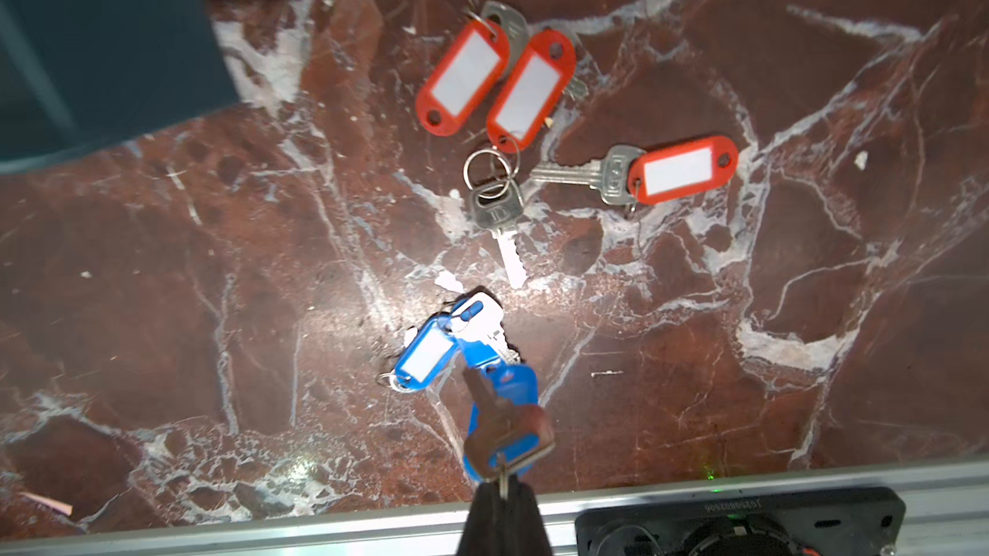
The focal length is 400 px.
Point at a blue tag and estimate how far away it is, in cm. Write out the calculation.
Position in the image: (429, 353)
Edge pixels: (401, 390), (445, 331)
Size in pixels = sqrt((445 - 401)**2 + (390 - 331)**2) = 74 px
Physical size ~ 4.3 cm
Depth = focal length * physical size / size in pixels = 400 * 4.3 / 74 = 23.2 cm
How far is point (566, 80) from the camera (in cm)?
16.8
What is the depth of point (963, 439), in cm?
23.4
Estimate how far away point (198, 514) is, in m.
0.277
